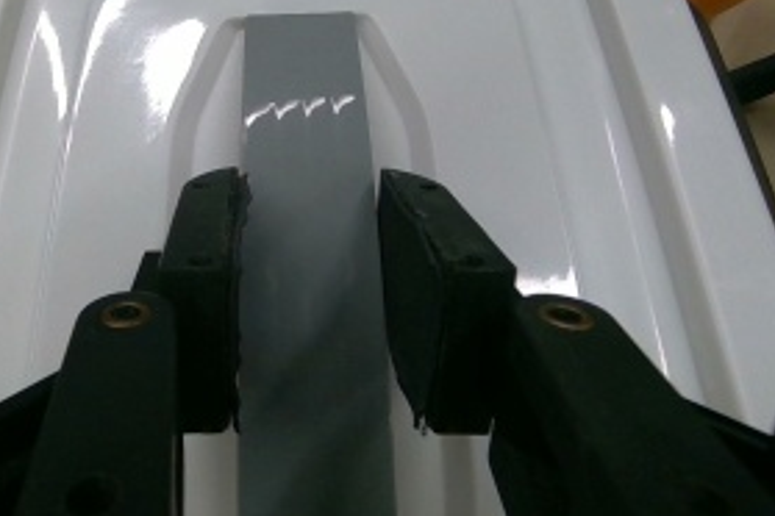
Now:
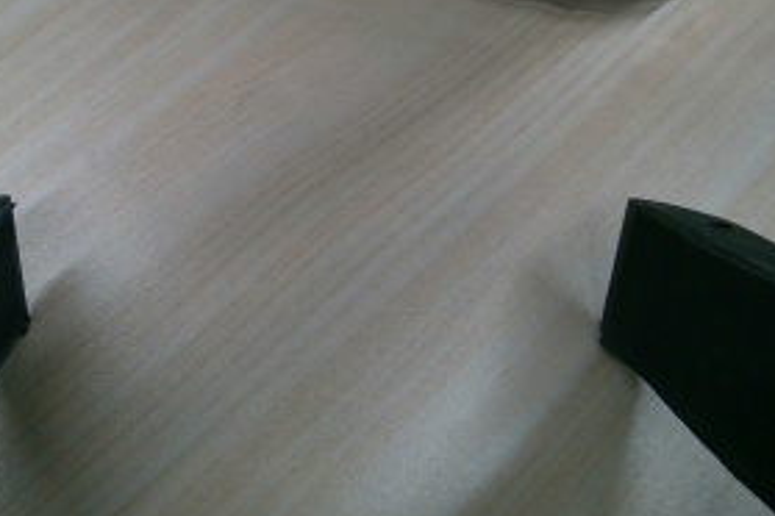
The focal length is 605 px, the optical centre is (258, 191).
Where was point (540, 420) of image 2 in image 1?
out of view
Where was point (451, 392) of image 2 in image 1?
out of view
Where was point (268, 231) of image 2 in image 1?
out of view
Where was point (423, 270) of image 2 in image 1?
out of view
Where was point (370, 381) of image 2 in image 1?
out of view
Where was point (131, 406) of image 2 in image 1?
out of view
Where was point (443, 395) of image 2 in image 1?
out of view
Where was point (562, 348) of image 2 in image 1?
out of view
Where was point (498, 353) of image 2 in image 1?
out of view
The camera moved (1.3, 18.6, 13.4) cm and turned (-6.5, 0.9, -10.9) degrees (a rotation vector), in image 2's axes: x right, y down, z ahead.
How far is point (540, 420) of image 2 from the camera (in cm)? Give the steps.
Match in image 1: out of view, so can't triangulate
Depth by eye ≈ 9.6 cm
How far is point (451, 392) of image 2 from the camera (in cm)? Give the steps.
Match in image 1: out of view, so can't triangulate
Depth by eye ≈ 9.7 cm
